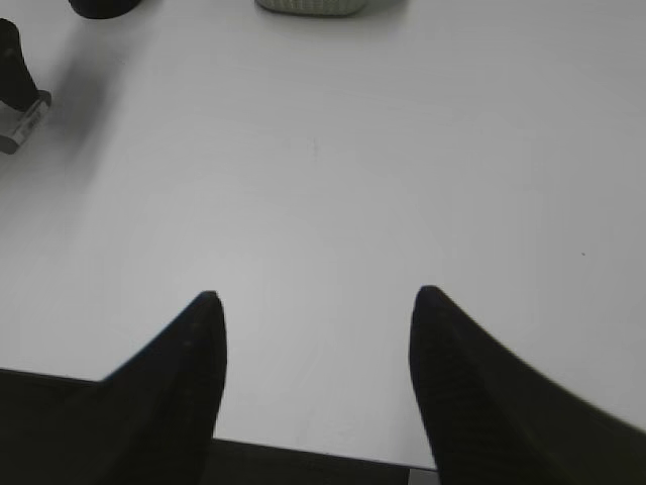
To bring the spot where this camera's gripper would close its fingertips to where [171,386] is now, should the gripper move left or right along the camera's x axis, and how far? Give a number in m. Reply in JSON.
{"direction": "left", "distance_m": 0.024}

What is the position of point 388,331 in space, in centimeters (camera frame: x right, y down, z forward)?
(4.3, 7.4, 34.0)

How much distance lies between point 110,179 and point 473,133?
304 millimetres

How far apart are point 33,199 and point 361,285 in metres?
0.270

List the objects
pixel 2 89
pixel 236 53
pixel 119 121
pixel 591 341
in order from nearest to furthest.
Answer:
pixel 591 341 → pixel 2 89 → pixel 119 121 → pixel 236 53

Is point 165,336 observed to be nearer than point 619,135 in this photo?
Yes

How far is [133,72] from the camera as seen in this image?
0.465 meters

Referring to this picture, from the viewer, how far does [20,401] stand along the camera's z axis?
0.326 meters

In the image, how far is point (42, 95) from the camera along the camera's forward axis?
0.439m

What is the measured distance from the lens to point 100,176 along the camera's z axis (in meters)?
0.409

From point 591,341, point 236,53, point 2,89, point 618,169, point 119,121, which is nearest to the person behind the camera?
point 591,341

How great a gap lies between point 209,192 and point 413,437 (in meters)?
0.234

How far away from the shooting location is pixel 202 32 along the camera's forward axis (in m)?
0.488

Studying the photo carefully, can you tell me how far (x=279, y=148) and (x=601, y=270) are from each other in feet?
0.864

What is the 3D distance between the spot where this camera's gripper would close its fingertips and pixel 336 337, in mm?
224

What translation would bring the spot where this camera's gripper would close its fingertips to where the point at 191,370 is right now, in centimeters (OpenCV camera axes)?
(-2.4, 0.2, -2.9)

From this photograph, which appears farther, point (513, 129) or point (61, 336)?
point (513, 129)

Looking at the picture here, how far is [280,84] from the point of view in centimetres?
45.4

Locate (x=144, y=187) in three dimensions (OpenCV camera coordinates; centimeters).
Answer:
(-14.6, -3.0, 40.2)

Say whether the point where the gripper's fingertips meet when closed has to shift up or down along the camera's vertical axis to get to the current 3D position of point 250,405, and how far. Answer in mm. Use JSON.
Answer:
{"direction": "down", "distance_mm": 91}

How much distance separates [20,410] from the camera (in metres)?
0.324

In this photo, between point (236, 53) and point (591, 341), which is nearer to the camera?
point (591, 341)

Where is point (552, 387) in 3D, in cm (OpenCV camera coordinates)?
(3.6, 2.6, 7.9)

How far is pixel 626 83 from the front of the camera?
443 millimetres

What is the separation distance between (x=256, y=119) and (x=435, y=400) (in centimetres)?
36.5

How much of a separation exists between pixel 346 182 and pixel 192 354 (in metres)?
0.316

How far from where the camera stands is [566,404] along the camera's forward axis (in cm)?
7.3
